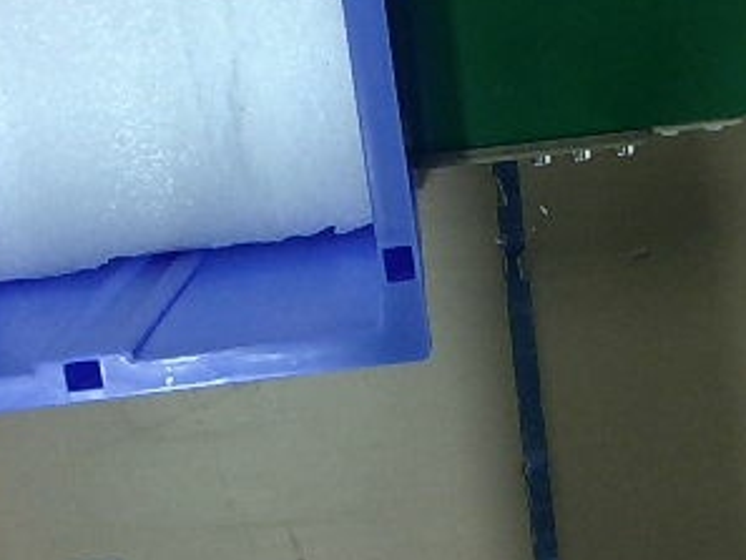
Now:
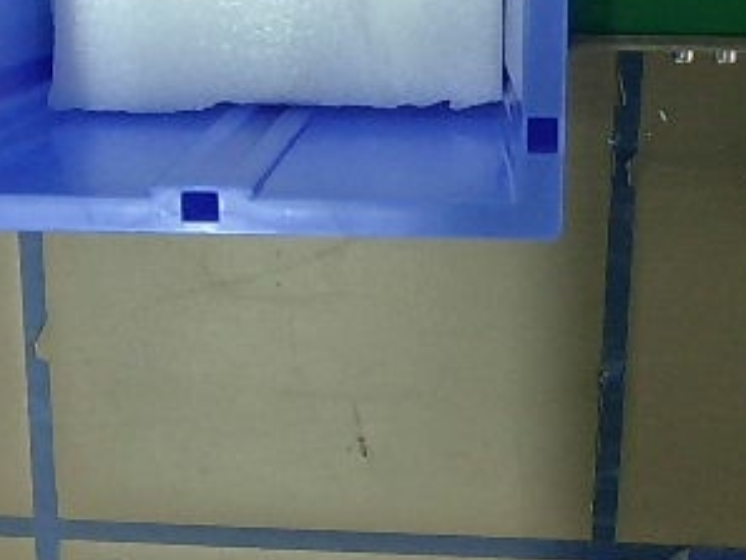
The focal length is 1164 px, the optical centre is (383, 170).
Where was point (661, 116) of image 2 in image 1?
[543, 211]
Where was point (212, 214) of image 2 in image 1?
[95, 382]
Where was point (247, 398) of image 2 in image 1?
[184, 539]
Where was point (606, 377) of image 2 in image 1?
[530, 469]
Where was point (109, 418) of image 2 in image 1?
out of view
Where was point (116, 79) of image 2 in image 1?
[10, 249]
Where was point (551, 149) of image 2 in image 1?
[409, 275]
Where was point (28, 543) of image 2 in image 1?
out of view
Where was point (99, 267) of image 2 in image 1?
[22, 430]
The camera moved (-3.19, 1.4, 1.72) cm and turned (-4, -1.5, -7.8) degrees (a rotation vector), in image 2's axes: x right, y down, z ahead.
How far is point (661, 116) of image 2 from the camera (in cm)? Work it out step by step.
In image 1: (543, 211)
Lens distortion: small
Corrected for the turn = (543, 211) rotated by (4, 1.5, 7.8) degrees = (572, 153)
Parallax in x = 572 − 661 = -89 px
Pixels from centre = 572 − 383 = 189 px
Depth = (focal length × move right − pixels from centre × move ahead) ÷ parallax = (1164 × (-3.19) − 189 × 1.72) ÷ (-89) = (-3713.16 − 325.08) ÷ (-89) = -4038.24 ÷ (-89) = 45.4 cm
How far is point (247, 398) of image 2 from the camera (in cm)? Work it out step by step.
In image 1: (184, 539)
Lens distortion: small
Corrected for the turn = (184, 539) rotated by (4, 1.5, 7.8) degrees = (177, 423)
Parallax in x = 177 − 247 = -70 px
Pixels from centre = 177 − 383 = -206 px
Depth = (focal length × move right − pixels from centre × move ahead) ÷ parallax = (1164 × (-3.19) − (-206) × 1.72) ÷ (-70) = (-3713.16 − (-354.32)) ÷ (-70) = -3358.84 ÷ (-70) = 48.0 cm
